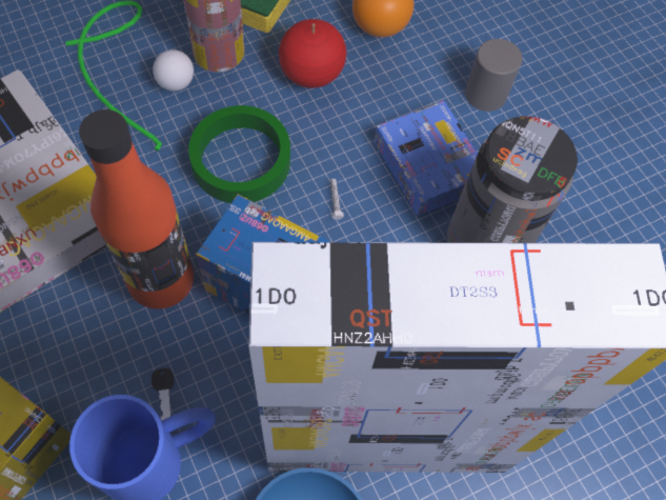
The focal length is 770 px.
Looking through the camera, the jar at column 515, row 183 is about 56 cm away.
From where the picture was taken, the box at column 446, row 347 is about 34 cm away.
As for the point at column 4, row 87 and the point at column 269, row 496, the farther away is the point at column 4, row 87.
